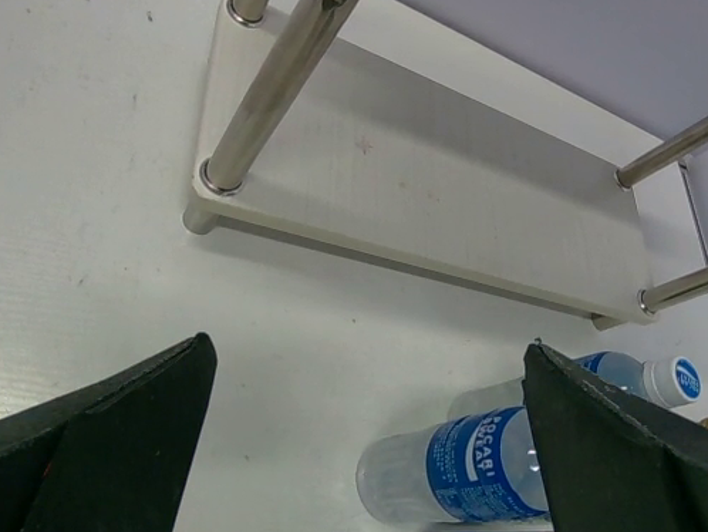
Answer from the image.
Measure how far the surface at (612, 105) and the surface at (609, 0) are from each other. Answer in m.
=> ~0.203 m.
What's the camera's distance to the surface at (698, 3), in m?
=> ~0.672 m.
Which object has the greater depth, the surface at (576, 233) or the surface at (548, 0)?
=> The surface at (548, 0).
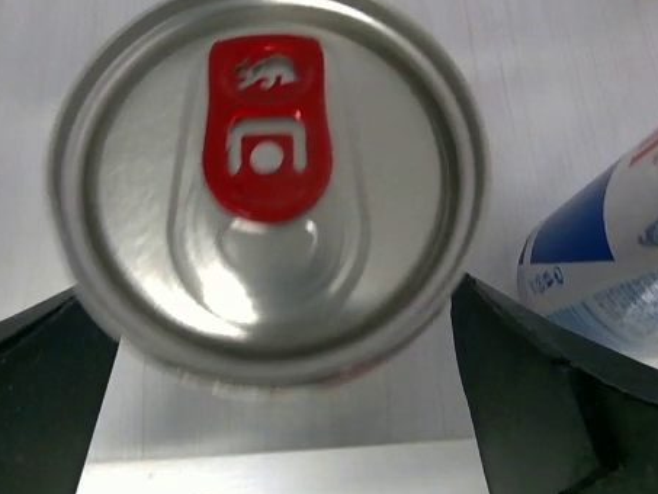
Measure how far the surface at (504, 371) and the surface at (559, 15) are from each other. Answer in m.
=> ~0.160 m.
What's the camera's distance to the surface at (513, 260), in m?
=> ~0.191 m.
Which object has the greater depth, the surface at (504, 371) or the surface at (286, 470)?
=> The surface at (286, 470).
